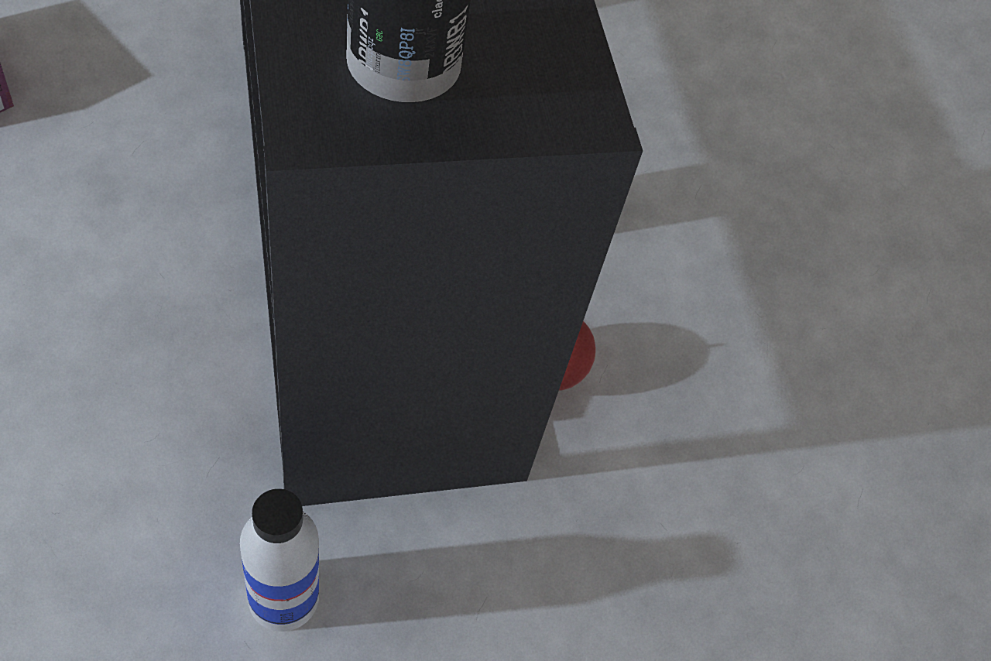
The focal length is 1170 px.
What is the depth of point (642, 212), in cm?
105.5
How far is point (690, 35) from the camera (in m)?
1.187
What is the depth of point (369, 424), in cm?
77.1
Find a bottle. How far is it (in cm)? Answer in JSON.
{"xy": [280, 561], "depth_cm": 71.5}
